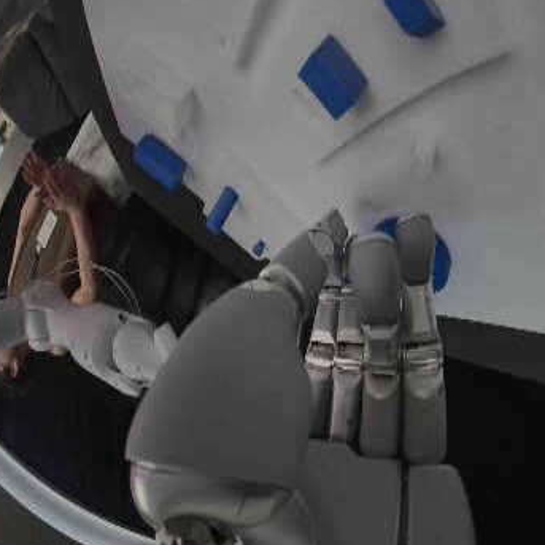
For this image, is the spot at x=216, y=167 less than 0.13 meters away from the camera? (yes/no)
No
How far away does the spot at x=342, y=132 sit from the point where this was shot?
0.098 meters or so.
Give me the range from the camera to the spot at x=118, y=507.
It's roughly 0.949 meters from the lens.
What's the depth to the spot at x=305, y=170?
About 0.145 meters.
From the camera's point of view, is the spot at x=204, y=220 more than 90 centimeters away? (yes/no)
No
